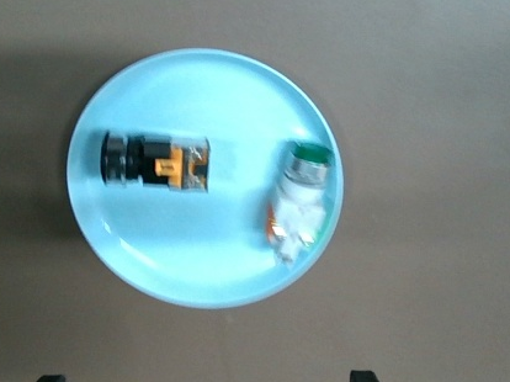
Question: Suppose the light blue plate @ (192, 249) and the component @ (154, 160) traded containers that were each made to measure. Which would end up not fitting, the light blue plate @ (192, 249) or the component?
Answer: The light blue plate.

Question: If the camera can't move and both are equally far away, which of the light blue plate @ (192, 249) or the component would need a more wide-angle setting to fill the picture?
Answer: The light blue plate.

Question: Sorting detections by x descending, would the component come after or before an object sitting exactly at the image centre?
Answer: After.

Question: Which side of centre would the component appear on in a copy of this photo wrongly mirrored left-to-right twice, right or left?
Answer: Left.

